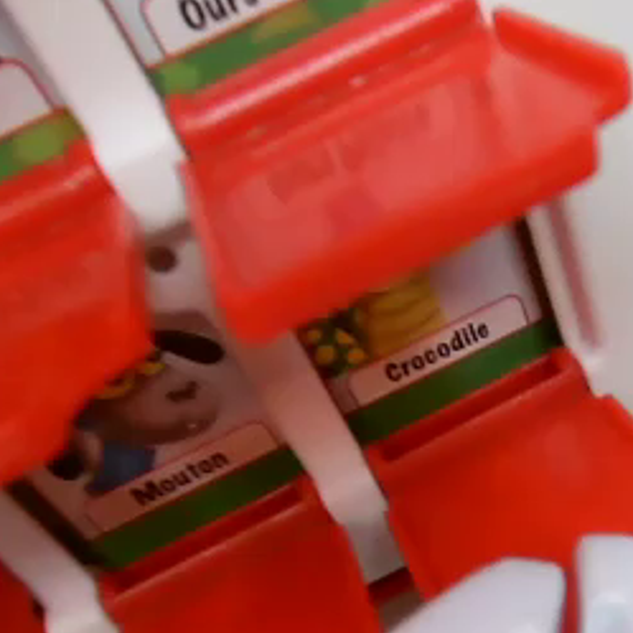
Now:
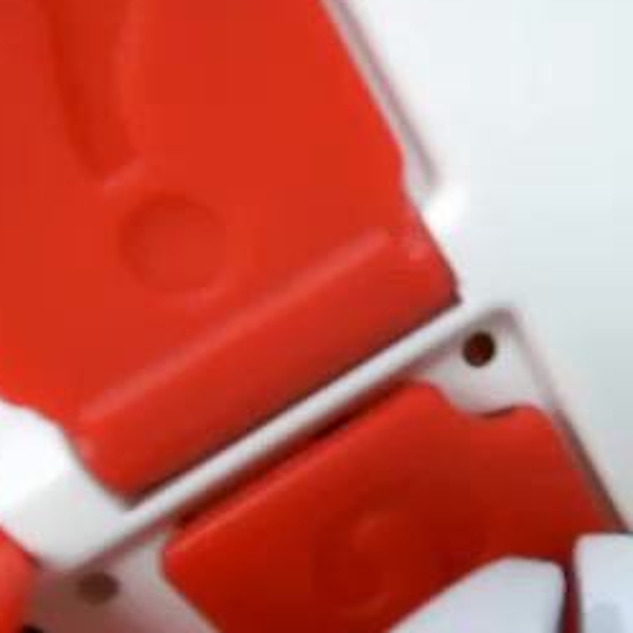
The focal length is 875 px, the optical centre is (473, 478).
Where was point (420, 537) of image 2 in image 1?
out of view
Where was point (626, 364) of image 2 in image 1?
out of view
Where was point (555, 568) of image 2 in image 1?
on the gripper
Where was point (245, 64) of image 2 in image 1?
out of view
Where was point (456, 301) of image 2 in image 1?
out of view
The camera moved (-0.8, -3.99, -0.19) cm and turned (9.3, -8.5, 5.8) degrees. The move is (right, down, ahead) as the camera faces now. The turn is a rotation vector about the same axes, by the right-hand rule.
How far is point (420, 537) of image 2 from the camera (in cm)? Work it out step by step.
Match in image 1: out of view, so can't triangulate
Depth by eye ~ 6.4 cm
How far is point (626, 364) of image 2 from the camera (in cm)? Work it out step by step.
Match in image 1: out of view, so can't triangulate
Depth by eye ~ 6.2 cm
